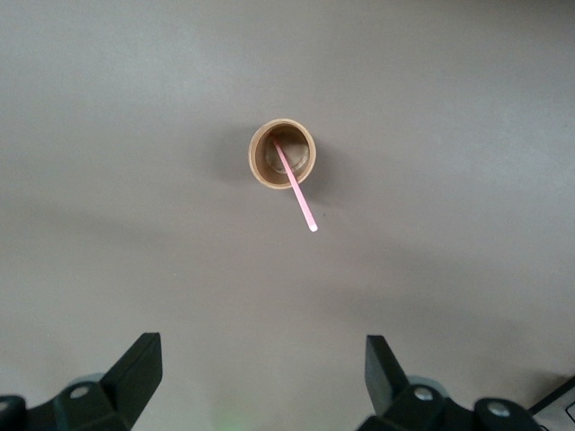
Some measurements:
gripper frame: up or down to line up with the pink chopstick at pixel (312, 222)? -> up
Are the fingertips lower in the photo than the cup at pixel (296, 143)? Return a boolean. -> true
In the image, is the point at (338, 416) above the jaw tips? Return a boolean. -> false
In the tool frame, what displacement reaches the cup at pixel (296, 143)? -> 2.5cm to the right; 12.7cm up; 37.0cm forward
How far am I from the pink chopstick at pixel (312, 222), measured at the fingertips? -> 23.2cm
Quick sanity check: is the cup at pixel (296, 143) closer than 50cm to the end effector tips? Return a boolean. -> true
